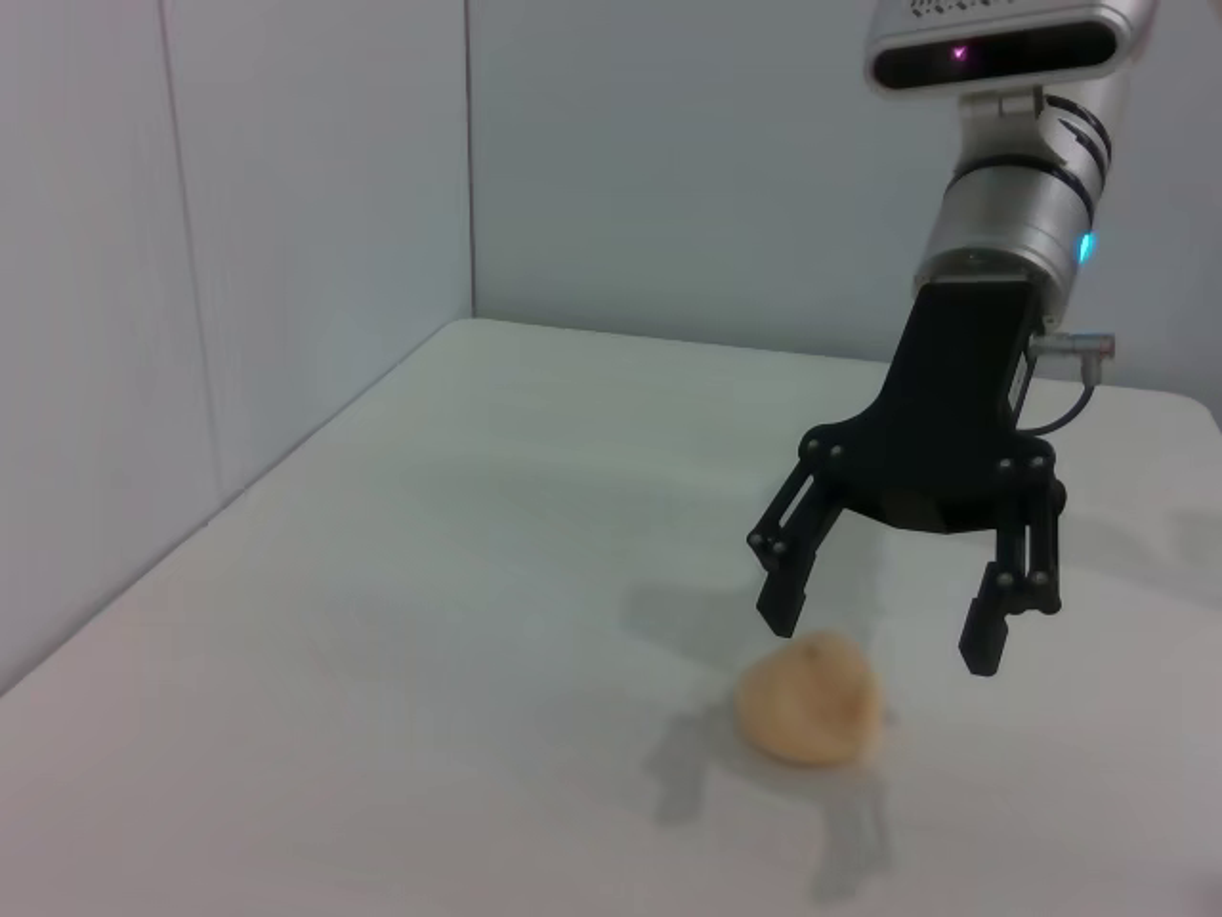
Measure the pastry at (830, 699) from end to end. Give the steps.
Physical span ≈ 6.4 cm
Edge pixels: (734, 699), (883, 699)
Apparent span = 883 - 734 = 149 px
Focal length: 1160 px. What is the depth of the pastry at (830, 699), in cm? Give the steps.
Depth = focal length × physical span / apparent span = 1160 × 6.4 / 149 = 49.8 cm
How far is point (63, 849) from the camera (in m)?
0.437
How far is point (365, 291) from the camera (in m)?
0.792
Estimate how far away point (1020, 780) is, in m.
0.489
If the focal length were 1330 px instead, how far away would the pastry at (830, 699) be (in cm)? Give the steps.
Depth = focal length × physical span / apparent span = 1330 × 6.4 / 149 = 57.1 cm
